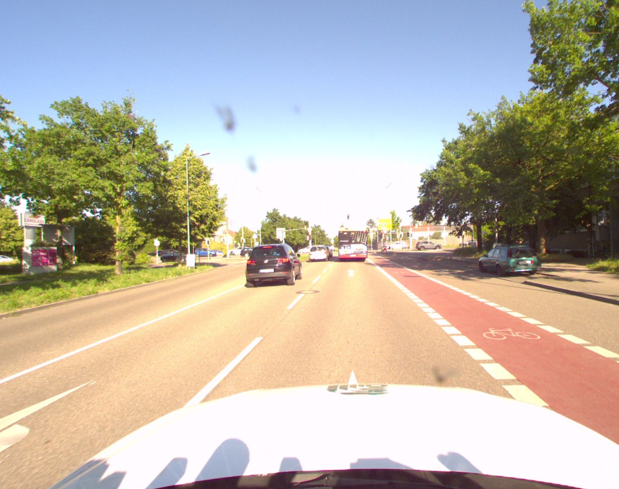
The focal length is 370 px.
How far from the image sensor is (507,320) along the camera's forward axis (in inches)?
269

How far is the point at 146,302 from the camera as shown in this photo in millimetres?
12403

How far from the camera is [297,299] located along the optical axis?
422 inches

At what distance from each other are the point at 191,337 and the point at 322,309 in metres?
3.13

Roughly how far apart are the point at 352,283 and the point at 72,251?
3192 centimetres

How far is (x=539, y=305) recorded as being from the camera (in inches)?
335

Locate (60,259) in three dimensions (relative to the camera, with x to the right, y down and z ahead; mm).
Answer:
(-17572, 1023, 28986)

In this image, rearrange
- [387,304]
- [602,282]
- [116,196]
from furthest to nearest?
[116,196]
[602,282]
[387,304]

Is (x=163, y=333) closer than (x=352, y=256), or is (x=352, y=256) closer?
(x=163, y=333)

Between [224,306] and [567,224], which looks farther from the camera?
[567,224]

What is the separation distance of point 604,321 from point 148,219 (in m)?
29.1

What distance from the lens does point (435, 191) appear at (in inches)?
1336

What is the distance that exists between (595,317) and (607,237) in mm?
21972

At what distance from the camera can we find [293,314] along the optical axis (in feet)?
27.8

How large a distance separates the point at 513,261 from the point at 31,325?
16534 millimetres

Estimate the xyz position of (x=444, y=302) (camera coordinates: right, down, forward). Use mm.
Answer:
(3582, 1501, 9414)

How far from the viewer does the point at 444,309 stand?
27.6ft

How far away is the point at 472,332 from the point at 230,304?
676cm

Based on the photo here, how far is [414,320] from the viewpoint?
7.19m

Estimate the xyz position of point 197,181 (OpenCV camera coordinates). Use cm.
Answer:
(-850, -485, 3010)

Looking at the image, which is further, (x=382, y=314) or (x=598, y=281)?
(x=598, y=281)

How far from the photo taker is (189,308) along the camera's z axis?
10331 millimetres

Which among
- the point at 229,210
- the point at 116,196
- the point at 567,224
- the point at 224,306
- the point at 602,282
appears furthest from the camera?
the point at 229,210
